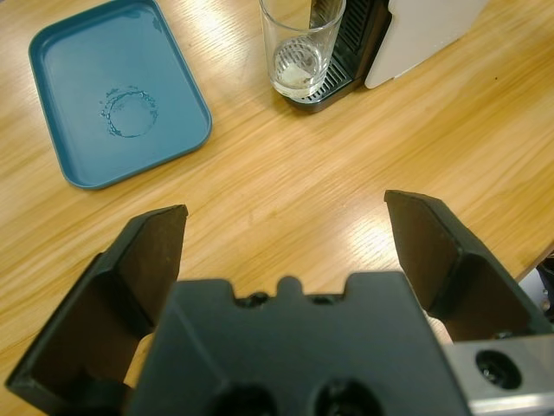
> I'm trying to tell which is farther from the camera, pixel (165,231) or pixel (10,77).
Pixel (10,77).
> Using depth, how far is pixel (473,289) from the drip grate near (334,79)?
0.281 m.
> Of pixel (473,289) and pixel (264,167), which one is farther from the camera?
Pixel (264,167).
> I need the actual distance from pixel (165,231) to pixel (479,221), not the on-screen one.
0.329 m.
> In three-dimensional space, how far apart are pixel (264,167) and pixel (444,30)?
0.259 m.
